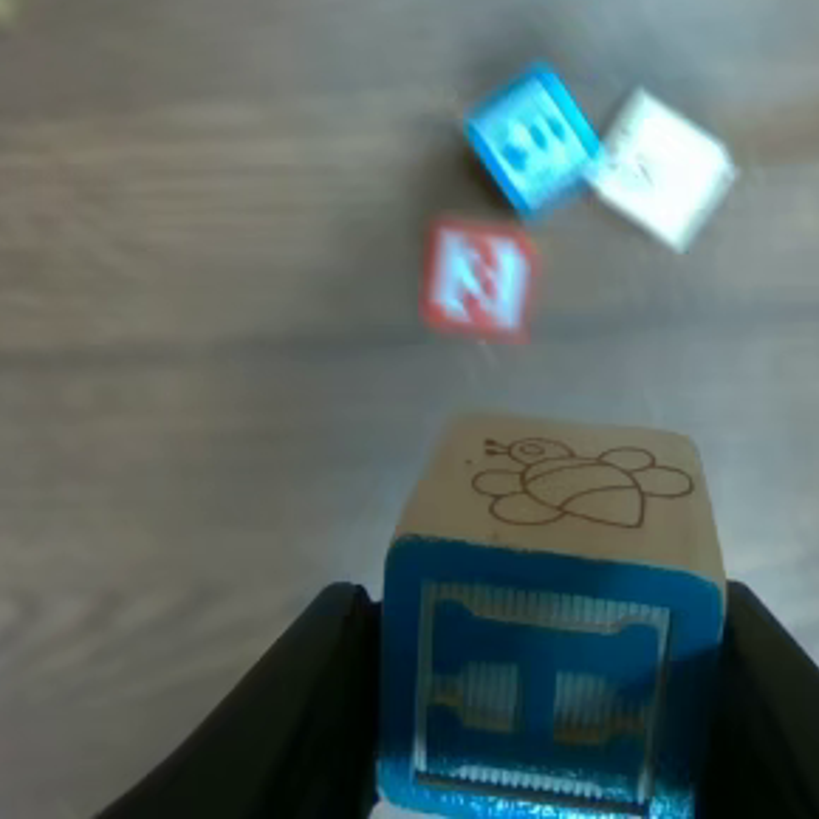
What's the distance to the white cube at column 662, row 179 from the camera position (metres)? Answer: 0.256 m from the camera.
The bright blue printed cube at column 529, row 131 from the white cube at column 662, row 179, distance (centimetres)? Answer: The distance is about 3.9 cm.
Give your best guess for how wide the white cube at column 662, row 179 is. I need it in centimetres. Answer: Close to 3.6 cm.
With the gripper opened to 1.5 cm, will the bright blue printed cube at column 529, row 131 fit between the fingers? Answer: no
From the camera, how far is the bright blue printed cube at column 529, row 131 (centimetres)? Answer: The depth is 25.7 cm.
